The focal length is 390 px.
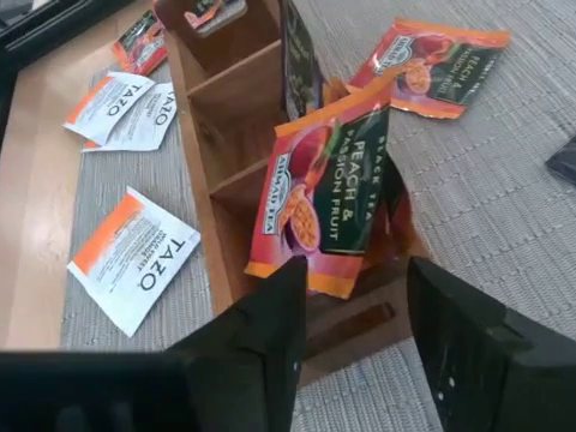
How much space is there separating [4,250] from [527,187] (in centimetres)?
35.5

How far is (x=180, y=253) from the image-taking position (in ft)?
0.746

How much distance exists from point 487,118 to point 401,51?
7.4 centimetres

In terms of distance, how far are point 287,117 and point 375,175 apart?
14.0 centimetres

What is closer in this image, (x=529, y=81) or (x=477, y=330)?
(x=477, y=330)

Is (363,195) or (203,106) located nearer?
(363,195)

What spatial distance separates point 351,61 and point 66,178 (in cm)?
23.8

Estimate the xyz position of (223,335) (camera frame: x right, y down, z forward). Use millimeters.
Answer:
(-10, 20, 66)

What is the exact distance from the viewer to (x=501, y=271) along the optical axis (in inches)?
6.09

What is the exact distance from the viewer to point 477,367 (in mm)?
68

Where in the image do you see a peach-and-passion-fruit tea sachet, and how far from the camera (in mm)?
[324, 191], 122 mm

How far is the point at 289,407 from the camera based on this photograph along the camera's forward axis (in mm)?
82

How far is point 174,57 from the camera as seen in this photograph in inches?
9.92

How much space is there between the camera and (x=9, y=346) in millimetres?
258

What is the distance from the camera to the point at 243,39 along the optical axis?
281 millimetres

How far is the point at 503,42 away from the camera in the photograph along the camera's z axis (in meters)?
0.204

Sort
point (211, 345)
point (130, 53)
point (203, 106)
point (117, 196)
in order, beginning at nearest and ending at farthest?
1. point (211, 345)
2. point (203, 106)
3. point (117, 196)
4. point (130, 53)

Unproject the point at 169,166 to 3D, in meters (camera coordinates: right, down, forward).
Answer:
(-0.081, -0.035, 0.278)
